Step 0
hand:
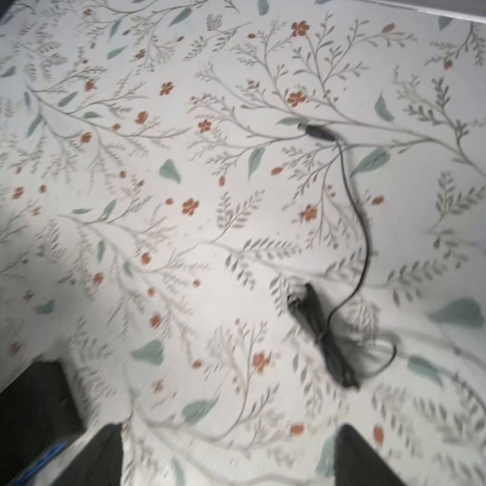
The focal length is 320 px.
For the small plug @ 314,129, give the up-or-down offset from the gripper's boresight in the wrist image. up by 5.6 cm
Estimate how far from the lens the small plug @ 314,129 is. approximately 26.7 cm
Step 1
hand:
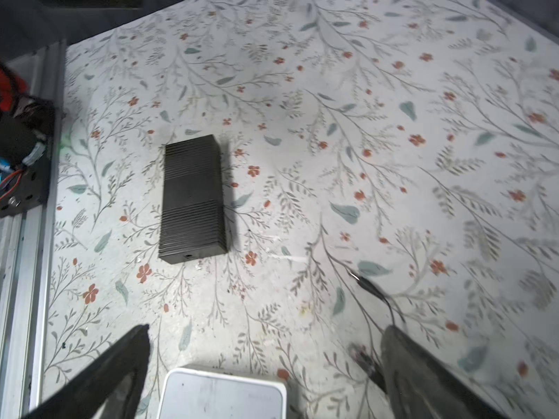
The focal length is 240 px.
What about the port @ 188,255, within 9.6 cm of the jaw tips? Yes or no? no
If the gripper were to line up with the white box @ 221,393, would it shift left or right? left
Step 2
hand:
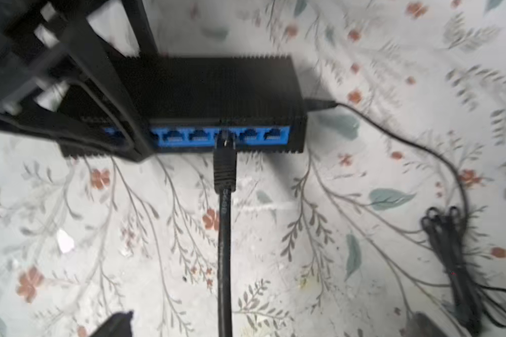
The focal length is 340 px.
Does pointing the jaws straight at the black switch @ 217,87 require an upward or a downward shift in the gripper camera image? up
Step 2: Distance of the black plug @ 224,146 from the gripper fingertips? approximately 10.9 cm
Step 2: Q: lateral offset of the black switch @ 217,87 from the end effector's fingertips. left by 3.0 cm
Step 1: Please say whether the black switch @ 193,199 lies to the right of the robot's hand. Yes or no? no
